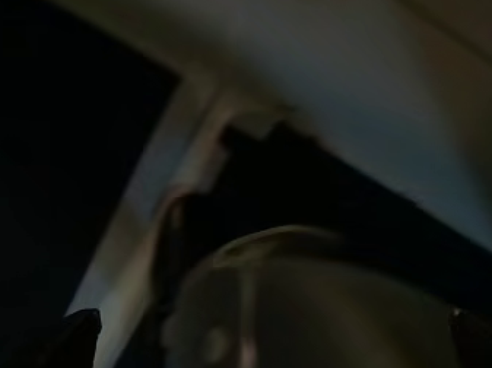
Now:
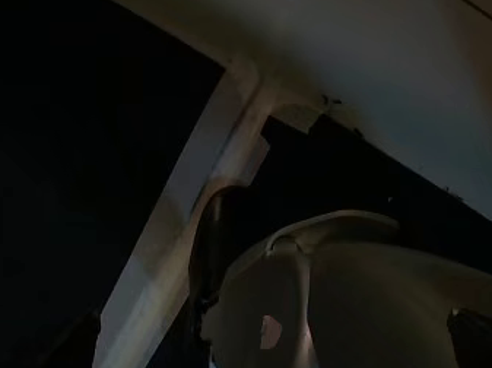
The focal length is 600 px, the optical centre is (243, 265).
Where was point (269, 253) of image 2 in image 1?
[216, 267]
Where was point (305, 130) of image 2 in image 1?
[261, 137]
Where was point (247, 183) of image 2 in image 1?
[206, 190]
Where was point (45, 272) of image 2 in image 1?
[3, 282]
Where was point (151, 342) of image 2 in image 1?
[111, 350]
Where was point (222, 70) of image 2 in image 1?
[178, 79]
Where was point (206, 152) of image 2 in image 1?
[164, 160]
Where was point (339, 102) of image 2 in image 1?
[296, 110]
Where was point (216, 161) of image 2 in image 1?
[174, 169]
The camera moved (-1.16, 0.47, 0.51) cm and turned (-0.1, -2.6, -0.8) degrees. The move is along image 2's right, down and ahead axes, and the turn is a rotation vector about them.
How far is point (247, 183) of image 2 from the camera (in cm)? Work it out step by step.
In image 1: (206, 190)
Lens distortion: small
With the camera's turn undone = (206, 190) rotated by (0.1, 2.6, 0.8) degrees = (234, 189)
Shift in x = 234 - 247 = -13 px
Pixels from centre = 234 - 243 = -9 px
Depth = (focal length * move right - pixels from centre * move ahead) / shift = (600 * (-1.16) - (-9) * 0.51) / (-13) = (-696 - (-4.59)) / (-13) = -691.41 / (-13) = 53.2 cm
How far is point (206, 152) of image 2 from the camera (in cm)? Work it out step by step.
In image 1: (164, 160)
Lens distortion: small
With the camera's turn undone = (164, 160) rotated by (0.1, 2.6, 0.8) degrees = (193, 159)
Shift in x = 193 - 206 = -13 px
Pixels from centre = 193 - 243 = -50 px
Depth = (focal length * move right - pixels from centre * move ahead) / shift = (600 * (-1.16) - (-50) * 0.51) / (-13) = (-696 - (-25.5)) / (-13) = -670.5 / (-13) = 51.6 cm
